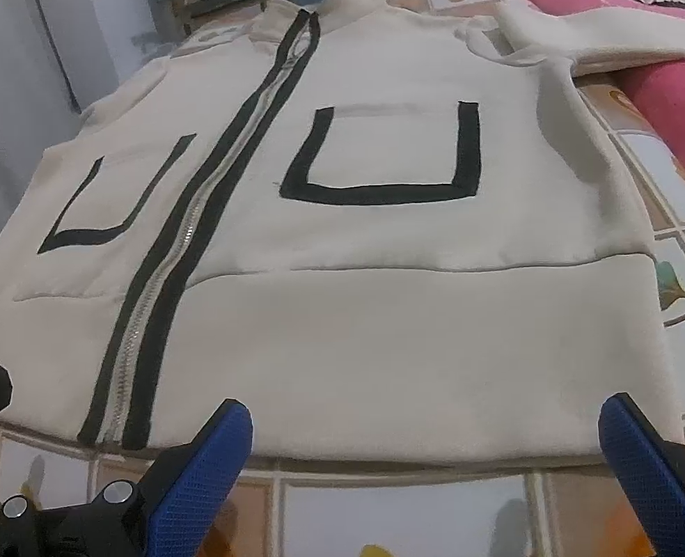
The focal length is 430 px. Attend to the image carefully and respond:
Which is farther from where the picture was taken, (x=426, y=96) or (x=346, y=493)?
(x=426, y=96)

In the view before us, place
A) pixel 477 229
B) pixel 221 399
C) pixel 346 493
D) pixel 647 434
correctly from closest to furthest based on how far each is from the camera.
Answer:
1. pixel 647 434
2. pixel 346 493
3. pixel 221 399
4. pixel 477 229

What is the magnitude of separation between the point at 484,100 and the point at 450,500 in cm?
27.4

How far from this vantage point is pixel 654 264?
153 mm

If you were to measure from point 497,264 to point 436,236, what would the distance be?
0.035 m

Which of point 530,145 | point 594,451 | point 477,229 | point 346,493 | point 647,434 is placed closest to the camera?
point 647,434

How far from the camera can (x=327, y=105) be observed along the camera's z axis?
0.335m

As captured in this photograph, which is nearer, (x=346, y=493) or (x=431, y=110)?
(x=346, y=493)

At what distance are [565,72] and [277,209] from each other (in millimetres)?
220

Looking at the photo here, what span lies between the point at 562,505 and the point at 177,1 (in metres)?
2.246

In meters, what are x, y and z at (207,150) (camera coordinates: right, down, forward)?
(-0.110, -0.100, 0.322)

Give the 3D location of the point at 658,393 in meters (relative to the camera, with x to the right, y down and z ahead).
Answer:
(0.112, 0.042, 0.119)

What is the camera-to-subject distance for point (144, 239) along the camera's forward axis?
26.1 cm

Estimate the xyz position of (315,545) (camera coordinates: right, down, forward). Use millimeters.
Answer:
(-14, 97, 136)

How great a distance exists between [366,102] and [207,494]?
309 mm

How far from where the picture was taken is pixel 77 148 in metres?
0.401

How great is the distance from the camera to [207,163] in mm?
307

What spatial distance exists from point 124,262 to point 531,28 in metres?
0.400

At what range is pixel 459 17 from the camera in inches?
17.47

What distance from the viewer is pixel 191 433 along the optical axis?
165mm

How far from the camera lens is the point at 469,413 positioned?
0.483 feet

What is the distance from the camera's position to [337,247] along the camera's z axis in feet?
0.711

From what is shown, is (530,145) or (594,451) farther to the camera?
(530,145)
